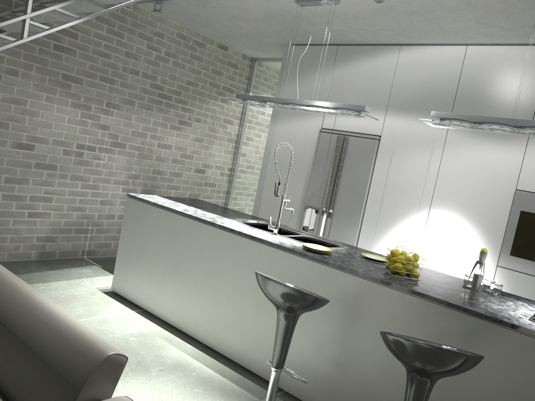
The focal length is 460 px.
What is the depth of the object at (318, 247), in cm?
331.9
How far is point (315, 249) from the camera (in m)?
3.311
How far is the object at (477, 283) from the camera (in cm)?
301.6
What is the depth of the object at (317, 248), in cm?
331.9
